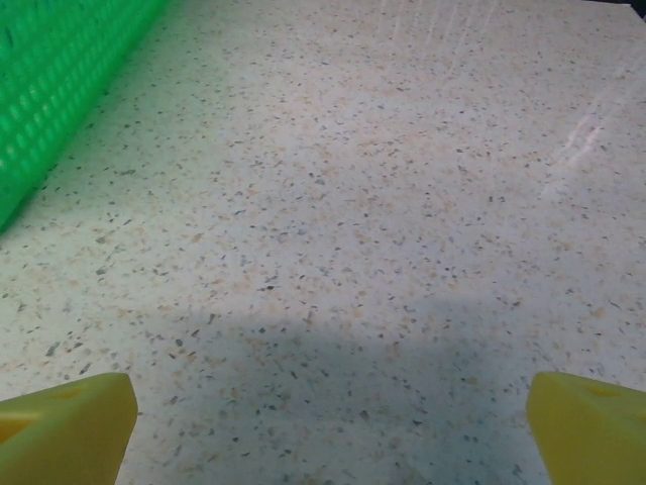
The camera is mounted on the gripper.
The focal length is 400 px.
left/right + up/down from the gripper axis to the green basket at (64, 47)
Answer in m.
0.124m left; 0.075m up

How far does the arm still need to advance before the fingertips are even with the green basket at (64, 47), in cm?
13.7cm

